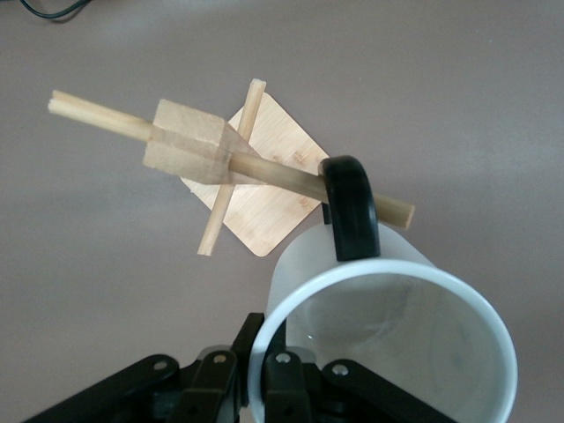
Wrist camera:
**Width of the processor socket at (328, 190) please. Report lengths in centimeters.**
No processor socket in view, so I can't say.

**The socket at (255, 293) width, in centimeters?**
I can't spot any socket.

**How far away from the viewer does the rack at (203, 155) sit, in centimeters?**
13.2 centimeters.

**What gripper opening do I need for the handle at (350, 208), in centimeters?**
I'd estimate 1.6 centimeters.

